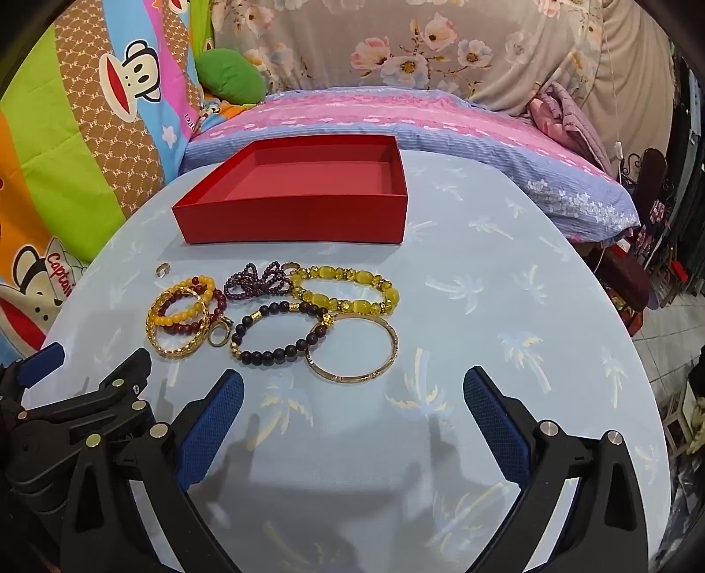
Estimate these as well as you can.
Prompt: Depth estimate for the empty red box at (290, 229), please. In mm, please. A rough figure will do. Not visible? Then just say 'None'.
Response: 251

Prompt: Looking at this photo, is the point at (346, 339) or the point at (198, 499) farther from where the picture was taken?
Response: point at (346, 339)

Prompt: Give me the range from the camera to the pale blue worktop at (506, 273). In mm, please. A rough figure will do. Not visible? Then just say 'None'.
Response: 226

